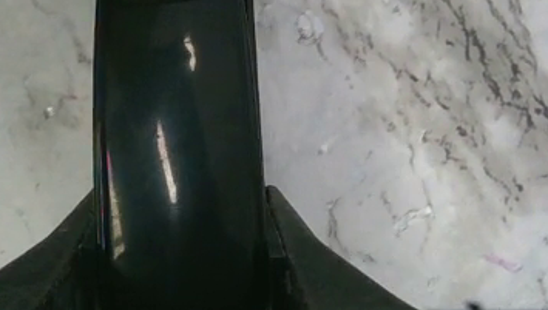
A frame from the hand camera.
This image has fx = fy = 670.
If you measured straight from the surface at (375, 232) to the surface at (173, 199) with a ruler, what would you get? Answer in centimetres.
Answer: 8.9 cm
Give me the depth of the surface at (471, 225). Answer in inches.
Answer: 7.4 in
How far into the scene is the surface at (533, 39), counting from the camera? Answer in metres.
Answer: 0.182 m
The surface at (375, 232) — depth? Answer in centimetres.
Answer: 18.8 cm
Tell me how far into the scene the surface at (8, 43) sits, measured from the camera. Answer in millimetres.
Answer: 176 mm
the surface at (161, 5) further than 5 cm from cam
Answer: yes
